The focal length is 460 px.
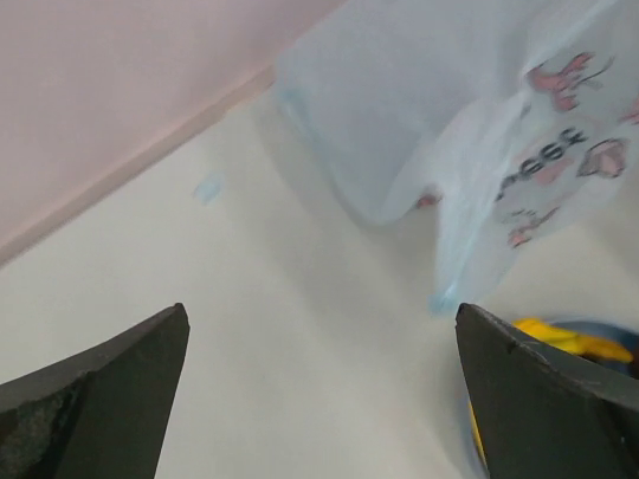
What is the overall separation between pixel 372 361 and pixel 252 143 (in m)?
0.280

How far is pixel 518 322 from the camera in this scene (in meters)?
0.393

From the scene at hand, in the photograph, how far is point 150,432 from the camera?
0.117 metres

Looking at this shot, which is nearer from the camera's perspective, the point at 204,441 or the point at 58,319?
the point at 204,441

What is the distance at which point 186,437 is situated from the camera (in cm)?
45.3

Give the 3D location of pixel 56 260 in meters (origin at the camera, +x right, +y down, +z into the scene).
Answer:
(-0.315, 0.025, 0.550)

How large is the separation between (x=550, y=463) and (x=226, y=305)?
424 millimetres

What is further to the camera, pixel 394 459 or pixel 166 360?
pixel 394 459

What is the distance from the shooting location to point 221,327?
1.575 ft

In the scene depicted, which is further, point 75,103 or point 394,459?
point 75,103

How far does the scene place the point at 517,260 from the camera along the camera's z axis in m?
0.447

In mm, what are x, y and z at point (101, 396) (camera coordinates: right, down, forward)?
(-44, 32, 92)

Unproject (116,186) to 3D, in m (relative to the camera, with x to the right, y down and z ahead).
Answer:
(-0.247, -0.065, 0.565)

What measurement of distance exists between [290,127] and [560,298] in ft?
1.112

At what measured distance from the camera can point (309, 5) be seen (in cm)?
54.2

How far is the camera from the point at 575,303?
0.426 m

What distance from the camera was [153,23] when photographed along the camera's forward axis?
452mm

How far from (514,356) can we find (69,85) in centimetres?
48.4

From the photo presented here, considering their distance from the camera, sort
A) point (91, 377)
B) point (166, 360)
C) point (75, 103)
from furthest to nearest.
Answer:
point (75, 103), point (166, 360), point (91, 377)

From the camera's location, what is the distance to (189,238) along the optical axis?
517 millimetres

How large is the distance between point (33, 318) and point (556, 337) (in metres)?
0.549

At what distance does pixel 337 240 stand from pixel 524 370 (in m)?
0.389

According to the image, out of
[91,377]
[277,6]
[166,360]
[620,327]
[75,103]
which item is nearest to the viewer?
[91,377]
